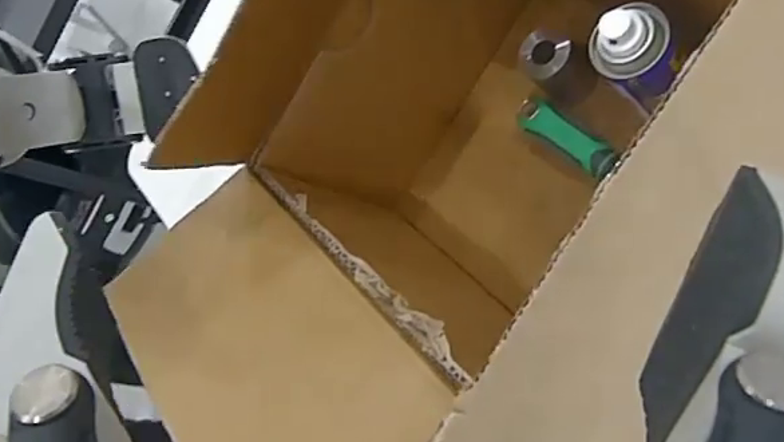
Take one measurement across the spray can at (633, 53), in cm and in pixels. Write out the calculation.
Actual size ≈ 4.5 cm
Edge pixels: (611, 82), (664, 14)
Size in the image = √((664 − 611)² + (82 − 14)²) = 86 px
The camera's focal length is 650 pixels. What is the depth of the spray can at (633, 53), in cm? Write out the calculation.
Depth = focal length × actual size / size in the image = 650 × 4.5 / 86 = 34.0 cm
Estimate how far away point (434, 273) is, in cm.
42.6
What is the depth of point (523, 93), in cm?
49.4
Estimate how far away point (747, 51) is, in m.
0.154
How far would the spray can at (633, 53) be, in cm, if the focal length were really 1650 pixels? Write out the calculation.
Depth = focal length × actual size / size in the image = 1650 × 4.5 / 86 = 86.3 cm
